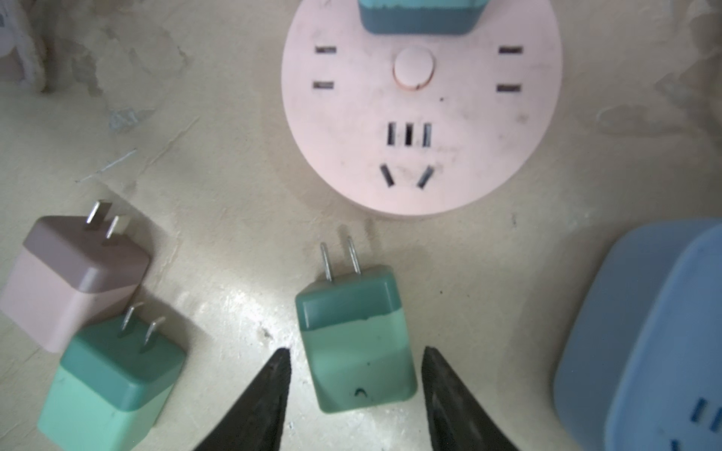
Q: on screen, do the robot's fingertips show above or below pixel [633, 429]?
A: Above
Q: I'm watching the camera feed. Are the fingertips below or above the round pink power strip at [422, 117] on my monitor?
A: Below
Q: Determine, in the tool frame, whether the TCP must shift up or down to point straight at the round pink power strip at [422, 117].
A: Up
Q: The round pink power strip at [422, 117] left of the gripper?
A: No
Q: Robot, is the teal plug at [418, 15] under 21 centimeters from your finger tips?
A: Yes
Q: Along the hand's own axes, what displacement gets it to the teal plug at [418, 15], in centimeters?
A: 2 centimeters right, then 11 centimeters up, then 4 centimeters forward
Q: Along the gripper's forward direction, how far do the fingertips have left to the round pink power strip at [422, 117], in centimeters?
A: Approx. 4 centimeters
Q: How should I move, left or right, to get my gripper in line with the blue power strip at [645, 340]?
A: Right
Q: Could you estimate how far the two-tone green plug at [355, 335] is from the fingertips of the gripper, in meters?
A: Approx. 0.01 meters
